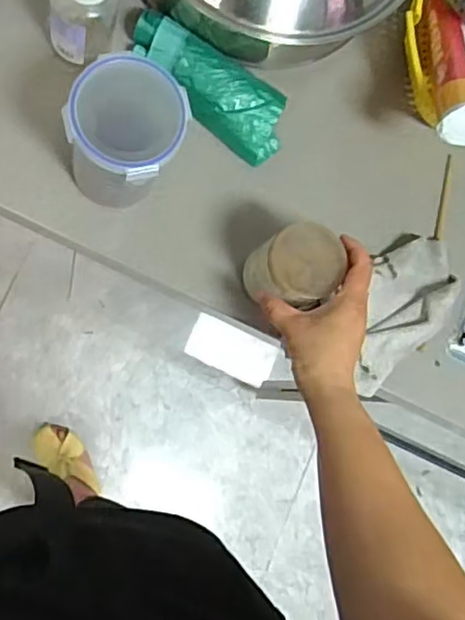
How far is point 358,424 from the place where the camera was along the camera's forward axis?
509 mm

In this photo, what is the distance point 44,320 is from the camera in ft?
4.474

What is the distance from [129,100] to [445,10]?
37.9cm

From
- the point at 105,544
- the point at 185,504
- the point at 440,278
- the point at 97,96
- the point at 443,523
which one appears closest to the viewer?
the point at 105,544

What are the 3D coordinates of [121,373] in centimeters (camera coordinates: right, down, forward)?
(-25.2, 14.3, 139.8)

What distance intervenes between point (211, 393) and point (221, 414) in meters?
0.055

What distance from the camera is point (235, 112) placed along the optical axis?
65.8 centimetres

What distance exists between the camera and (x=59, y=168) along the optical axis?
0.640 m

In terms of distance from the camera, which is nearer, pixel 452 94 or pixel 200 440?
pixel 452 94

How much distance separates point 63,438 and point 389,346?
0.856m

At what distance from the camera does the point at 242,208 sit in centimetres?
68.2

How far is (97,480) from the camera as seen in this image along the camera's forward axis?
4.367 feet

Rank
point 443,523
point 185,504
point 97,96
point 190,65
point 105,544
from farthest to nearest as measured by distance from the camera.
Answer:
point 443,523
point 185,504
point 190,65
point 97,96
point 105,544

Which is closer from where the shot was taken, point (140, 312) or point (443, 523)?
point (140, 312)

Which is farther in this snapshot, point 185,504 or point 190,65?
point 185,504

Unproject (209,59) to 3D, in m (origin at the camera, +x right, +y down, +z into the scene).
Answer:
(-0.025, -0.257, 0.649)

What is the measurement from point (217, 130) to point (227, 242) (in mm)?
119

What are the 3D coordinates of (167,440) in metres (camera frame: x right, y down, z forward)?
(-0.148, 0.293, 1.402)

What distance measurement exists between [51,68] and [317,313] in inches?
14.67

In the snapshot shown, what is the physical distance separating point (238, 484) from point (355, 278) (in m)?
0.973

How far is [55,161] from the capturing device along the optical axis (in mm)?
639

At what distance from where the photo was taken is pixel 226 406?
1.443m

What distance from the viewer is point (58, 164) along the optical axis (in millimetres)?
639
